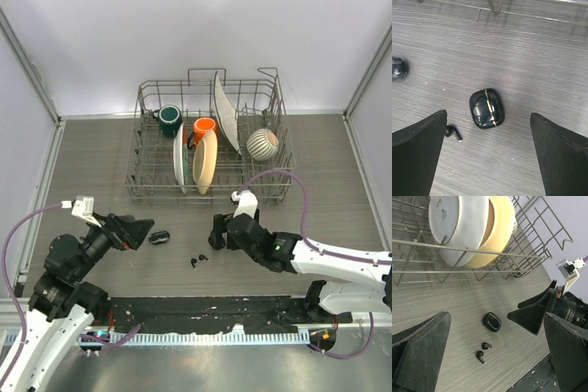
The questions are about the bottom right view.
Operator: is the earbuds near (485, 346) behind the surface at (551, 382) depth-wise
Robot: no
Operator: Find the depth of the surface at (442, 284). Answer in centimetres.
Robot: 41.0 centimetres
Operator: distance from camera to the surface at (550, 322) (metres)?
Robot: 0.126 metres
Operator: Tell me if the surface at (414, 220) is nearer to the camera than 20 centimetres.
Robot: no
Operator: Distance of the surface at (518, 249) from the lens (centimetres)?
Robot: 75.6 centimetres
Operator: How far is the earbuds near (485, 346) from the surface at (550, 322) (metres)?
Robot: 0.287 metres
